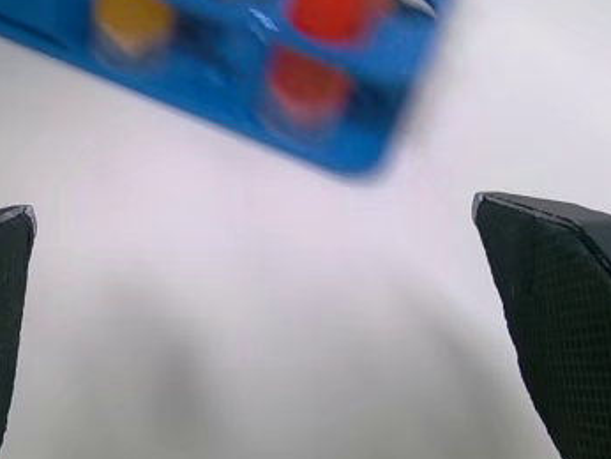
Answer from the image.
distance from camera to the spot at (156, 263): 194 mm
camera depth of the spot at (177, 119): 241 mm
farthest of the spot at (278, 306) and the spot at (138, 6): the spot at (138, 6)
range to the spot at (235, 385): 175 mm
